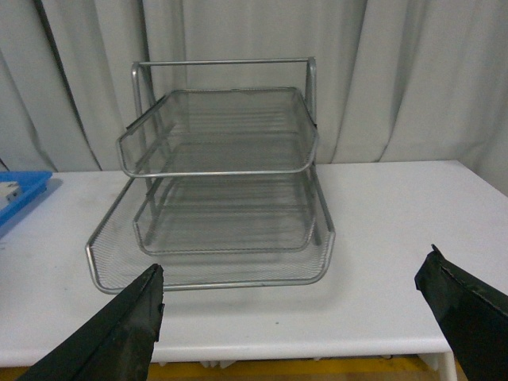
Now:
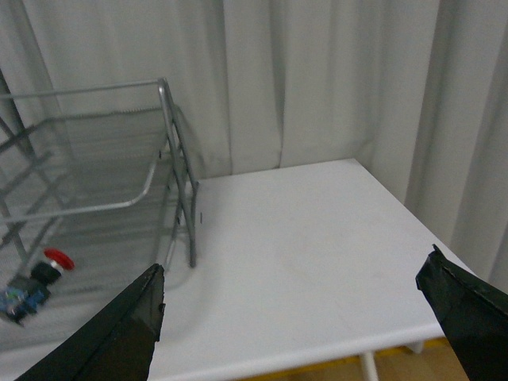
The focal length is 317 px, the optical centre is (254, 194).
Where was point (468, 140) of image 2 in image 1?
out of view
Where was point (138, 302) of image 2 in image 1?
on the gripper
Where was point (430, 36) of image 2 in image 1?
[484, 37]
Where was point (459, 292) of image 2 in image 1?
on the gripper
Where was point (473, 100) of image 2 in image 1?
out of view
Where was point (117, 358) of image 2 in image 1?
on the gripper
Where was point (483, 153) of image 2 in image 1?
out of view
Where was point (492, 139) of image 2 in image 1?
out of view
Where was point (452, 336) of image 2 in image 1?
on the gripper
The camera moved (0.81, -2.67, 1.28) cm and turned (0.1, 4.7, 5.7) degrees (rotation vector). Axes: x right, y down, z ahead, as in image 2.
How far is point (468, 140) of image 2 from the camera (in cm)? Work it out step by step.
Match in image 1: out of view, so can't triangulate
Depth by eye ≈ 67.5 cm
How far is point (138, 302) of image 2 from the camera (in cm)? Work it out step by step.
Match in image 1: it moves with the camera, so can't triangulate
Depth by eye ≈ 8.1 cm
